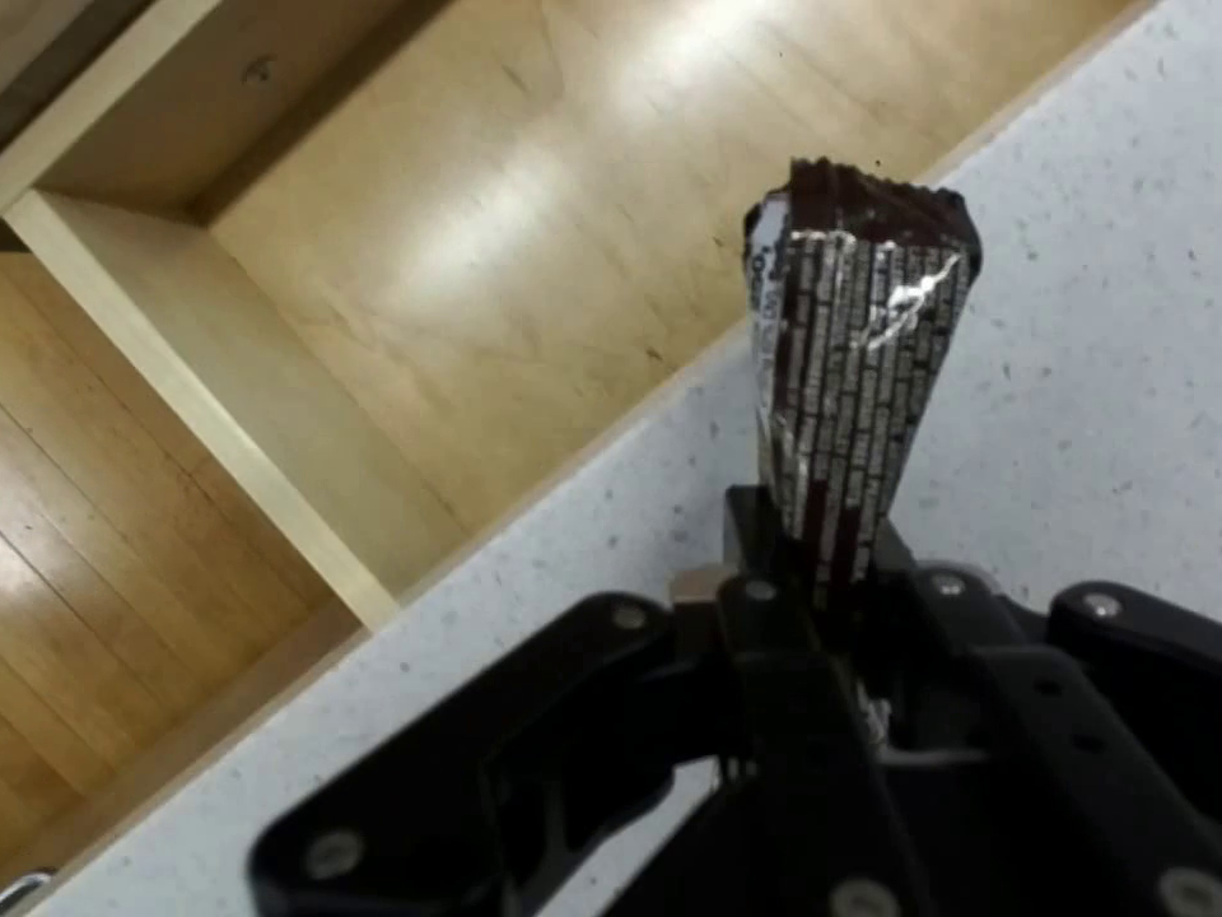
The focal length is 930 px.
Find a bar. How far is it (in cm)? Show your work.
Location: (866, 344)
Endpoints: (785, 535), (880, 178)
Size in pixels = √((880 - 785)² + (535 - 178)²) = 369 px
Physical size ≈ 5.3 cm
Distance = focal length × physical size / size in pixels = 930 × 5.3 / 369 = 13.4 cm
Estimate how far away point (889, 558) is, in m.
0.140
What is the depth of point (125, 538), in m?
1.130
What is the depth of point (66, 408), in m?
1.101
